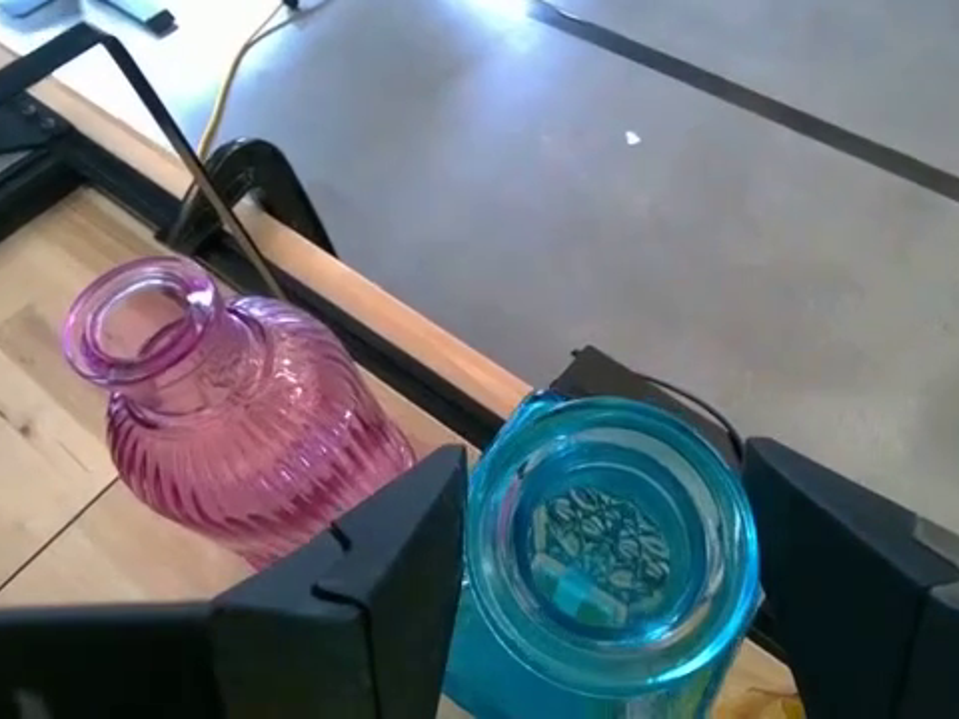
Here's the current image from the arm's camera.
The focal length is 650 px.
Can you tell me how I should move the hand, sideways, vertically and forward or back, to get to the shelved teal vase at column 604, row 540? 0.001 meters to the left; 0.008 meters down; 0.008 meters back
